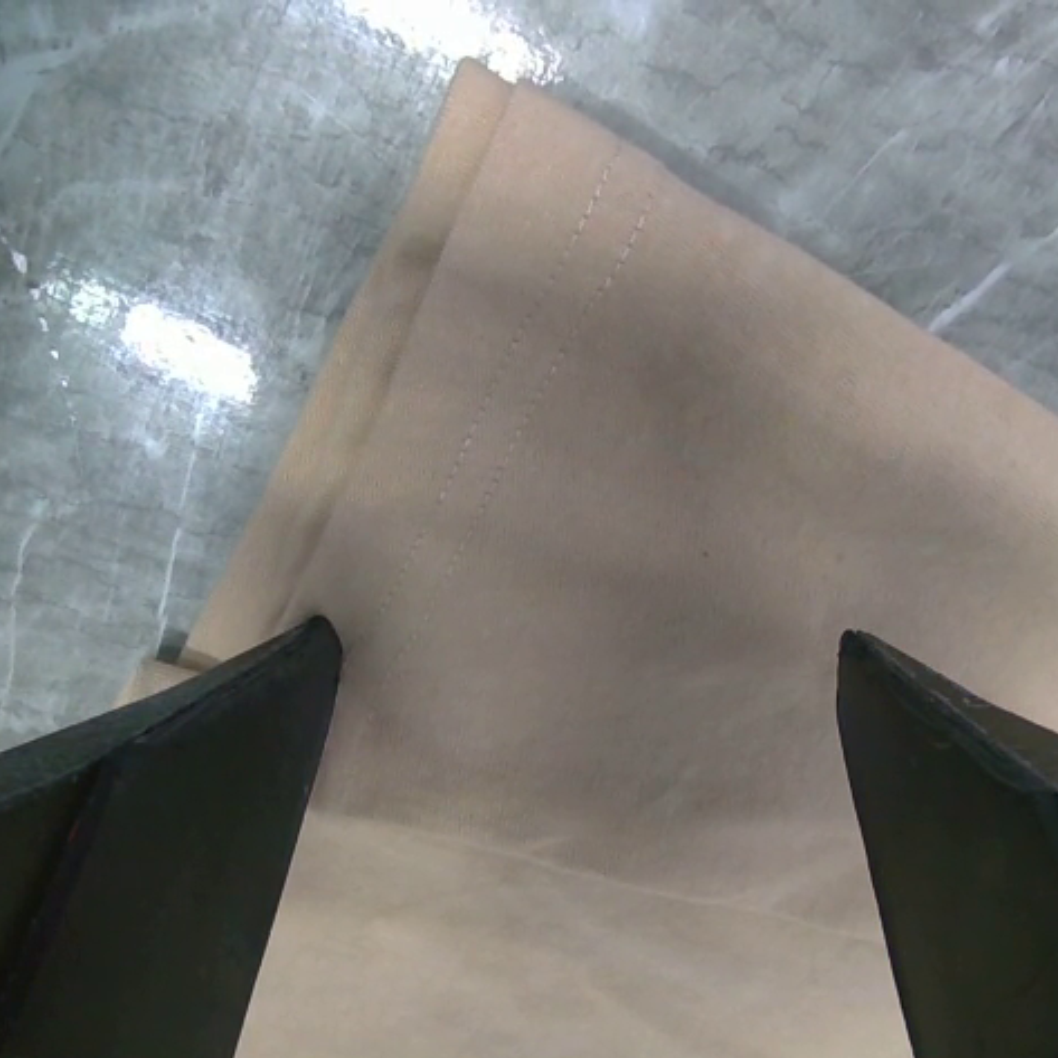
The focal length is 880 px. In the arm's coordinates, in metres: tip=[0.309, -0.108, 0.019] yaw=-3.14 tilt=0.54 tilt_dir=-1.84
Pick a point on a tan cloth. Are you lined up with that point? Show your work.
Tan cloth: at (616, 452)
Where the gripper would land: (576, 624)
Error right in the image ≈ 0.007 m
Error up in the image ≈ 0.031 m
Image right, in the arm's axes = (cos(yaw), sin(yaw)) = (cos(-3.14), sin(-3.14)) = (-1.000, -0.002)
Image up, in the arm's axes = (-sin(yaw), cos(yaw)) = (0.002, -1.000)
Move = error right × image right + error up × image up = 0.007 × (-1.000, -0.002) + 0.031 × (0.002, -1.000) = (-0.007, -0.031) m
Goal = tip + move = (0.309, -0.108) + (-0.007, -0.031) = (0.302, -0.139) m
Distance to move = √((-0.007)² + (-0.031)²) = 0.032 m
Lined up (within 0.02 m)? 0.032 ≥ 0.02, so no
